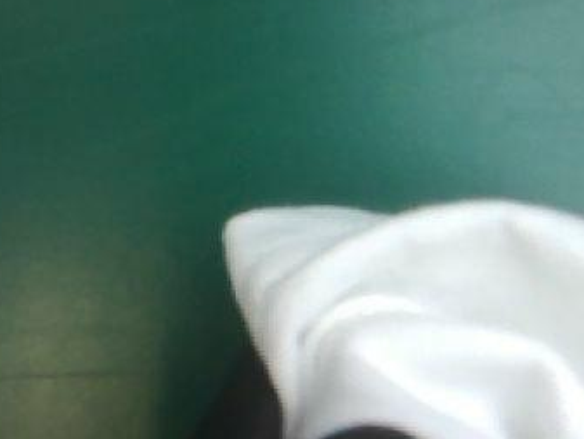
Input: how far is point (25, 358) from point (115, 25) in real life
Output: 5.9 cm
Input: how far is point (186, 370) from point (97, 283) in real life
Output: 2.1 cm
Input: how far is point (137, 410) from point (73, 85) in real life
Output: 5.6 cm
Input: Please report the distance between the lens and point (137, 410).
Output: 14.5 cm
Input: Depth estimate for point (73, 85), please.
Output: 14.7 cm
Input: Depth reading at point (11, 32)?
Output: 14.8 cm
Input: please estimate depth for point (97, 283)
Output: 14.6 cm
